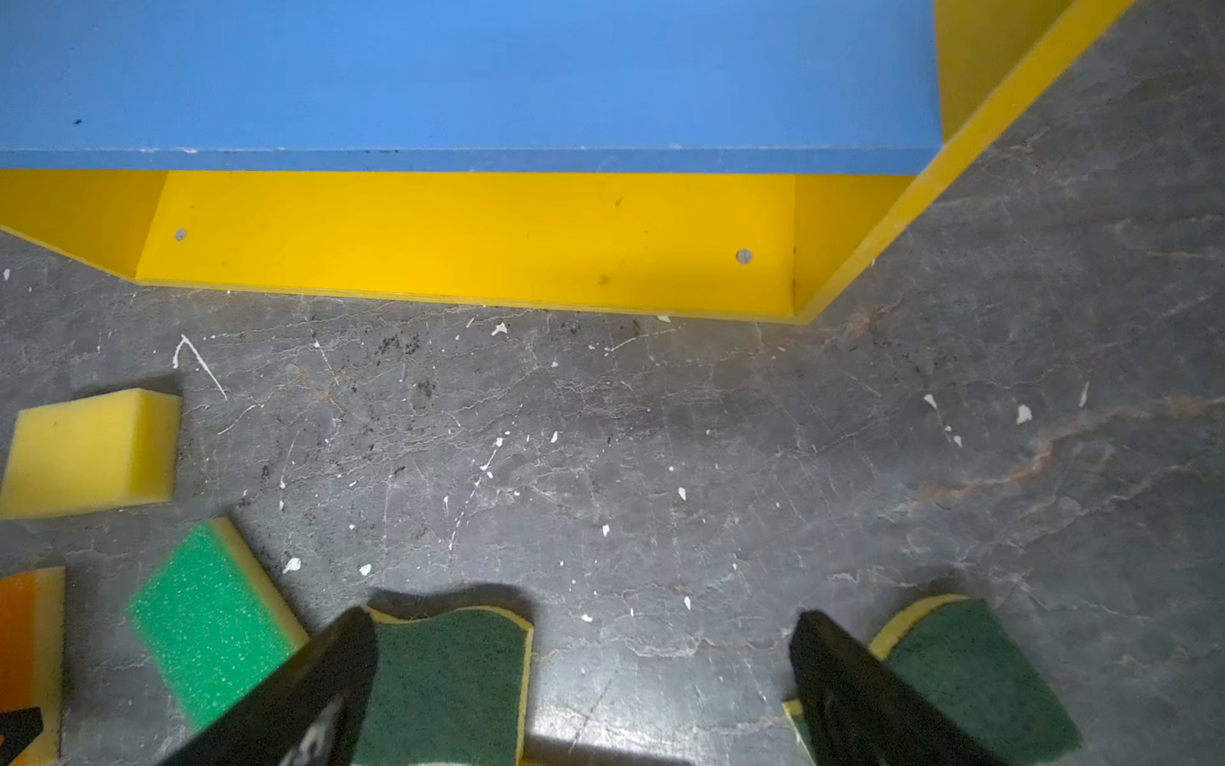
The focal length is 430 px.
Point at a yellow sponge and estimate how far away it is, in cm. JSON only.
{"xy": [91, 456], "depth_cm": 28.6}
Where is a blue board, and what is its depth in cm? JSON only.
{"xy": [619, 86], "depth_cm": 15.4}
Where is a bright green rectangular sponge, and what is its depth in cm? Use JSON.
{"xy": [214, 623], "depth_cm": 25.9}
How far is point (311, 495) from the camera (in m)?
0.289
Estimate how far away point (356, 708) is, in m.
0.082
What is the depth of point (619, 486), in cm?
26.4
